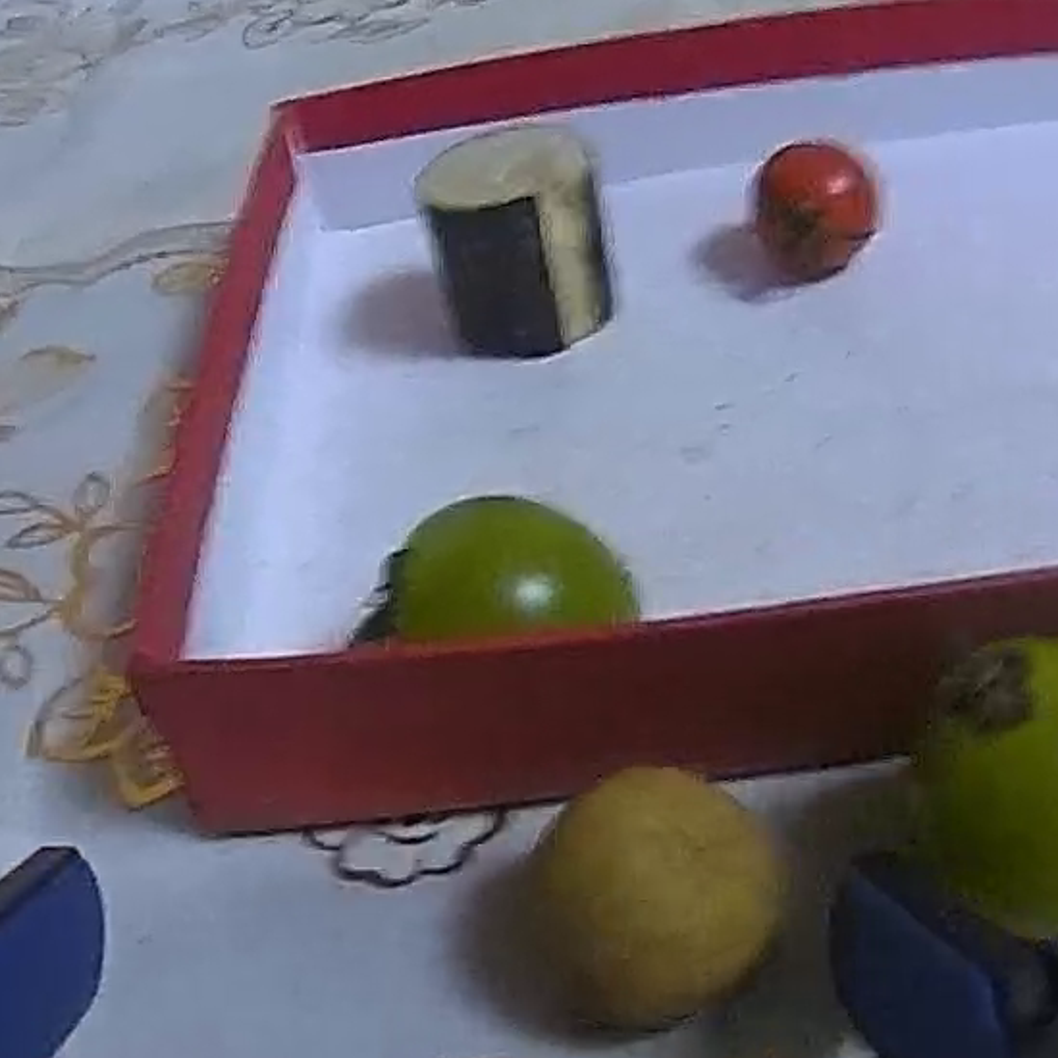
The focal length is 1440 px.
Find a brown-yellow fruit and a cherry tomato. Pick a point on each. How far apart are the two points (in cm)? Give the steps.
Brown-yellow fruit: at (654, 881), depth ≈ 15.4 cm
Cherry tomato: at (814, 193), depth ≈ 26.7 cm
Offset in the image plane ≈ 11.3 cm
Depth offset = 26.7 − 15.4 = 11.3 cm
Distance = √(offset in the image plane² + depth offset²) = √(11.3² + 11.3²) = 16.0 cm
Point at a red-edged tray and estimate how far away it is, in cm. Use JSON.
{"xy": [1049, 411], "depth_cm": 23.6}
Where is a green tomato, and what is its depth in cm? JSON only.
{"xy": [1049, 767], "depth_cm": 13.5}
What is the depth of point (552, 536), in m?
0.191
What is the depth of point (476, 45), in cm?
42.5
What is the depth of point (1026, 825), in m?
0.135
